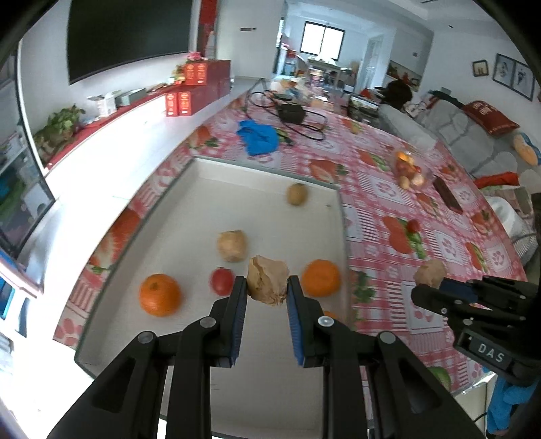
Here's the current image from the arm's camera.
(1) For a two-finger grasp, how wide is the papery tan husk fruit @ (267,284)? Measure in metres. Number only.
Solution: 0.022
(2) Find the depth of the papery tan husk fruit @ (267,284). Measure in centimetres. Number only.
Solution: 10.4
